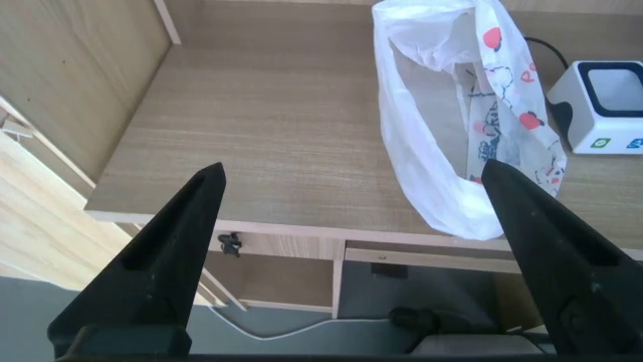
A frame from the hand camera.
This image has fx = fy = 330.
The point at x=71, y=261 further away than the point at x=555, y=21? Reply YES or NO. YES
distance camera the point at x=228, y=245 44.2 cm.
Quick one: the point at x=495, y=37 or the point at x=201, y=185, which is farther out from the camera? The point at x=495, y=37, I'd say.
